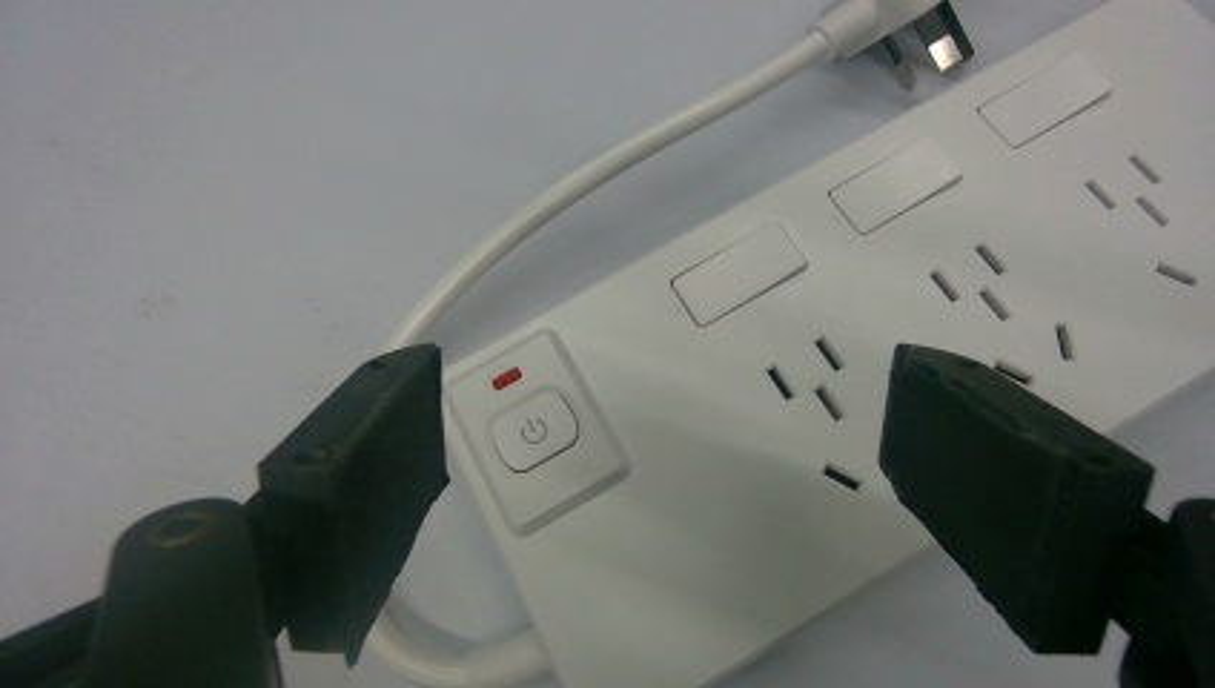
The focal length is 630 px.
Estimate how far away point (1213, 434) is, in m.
0.149
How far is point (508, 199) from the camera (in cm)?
18.5
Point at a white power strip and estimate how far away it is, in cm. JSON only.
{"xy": [886, 288], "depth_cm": 14.0}
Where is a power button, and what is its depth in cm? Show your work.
Position in the image: (531, 431)
Opposite edges: (500, 451), (569, 410)
Apparent span = √((569 - 500)² + (451 - 410)²) = 80 px
Actual span ≈ 1.7 cm
Depth = focal length · actual span / apparent span = 630 · 1.7 / 80 = 13.4 cm
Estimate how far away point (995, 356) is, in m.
0.133
